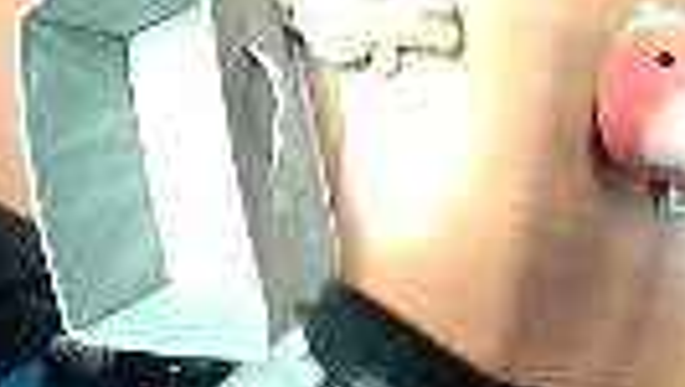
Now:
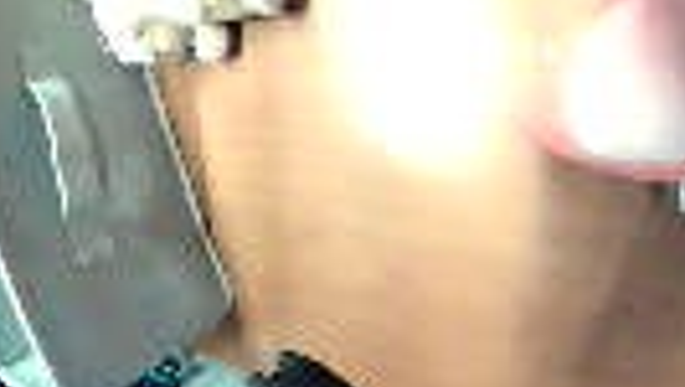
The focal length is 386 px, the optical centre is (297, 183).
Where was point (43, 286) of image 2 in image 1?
[260, 223]
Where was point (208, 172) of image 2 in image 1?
[341, 158]
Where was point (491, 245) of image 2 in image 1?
[559, 226]
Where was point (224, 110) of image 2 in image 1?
[373, 113]
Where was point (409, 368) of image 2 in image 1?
[488, 320]
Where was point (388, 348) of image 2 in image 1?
[475, 303]
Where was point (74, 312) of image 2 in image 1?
[274, 250]
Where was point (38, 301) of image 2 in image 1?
[257, 235]
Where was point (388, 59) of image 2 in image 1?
[512, 100]
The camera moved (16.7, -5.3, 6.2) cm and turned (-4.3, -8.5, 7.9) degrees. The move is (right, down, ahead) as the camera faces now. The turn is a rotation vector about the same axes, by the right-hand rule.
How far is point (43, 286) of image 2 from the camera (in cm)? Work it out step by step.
Same point in image 1: (260, 223)
Lens distortion: too large to triangulate
Depth by eye ≈ 20.0 cm
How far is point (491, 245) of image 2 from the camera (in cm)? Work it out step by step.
Same point in image 1: (559, 226)
Lens distortion: too large to triangulate
Depth by eye ≈ 20.3 cm
